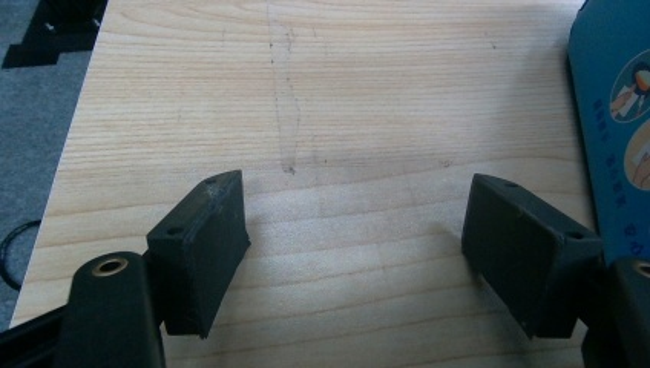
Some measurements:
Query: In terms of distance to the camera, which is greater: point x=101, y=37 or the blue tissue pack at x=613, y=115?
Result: point x=101, y=37
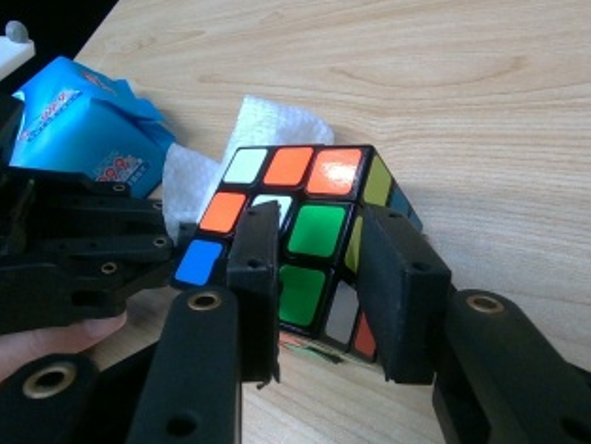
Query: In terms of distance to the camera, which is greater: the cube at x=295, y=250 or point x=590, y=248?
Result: point x=590, y=248
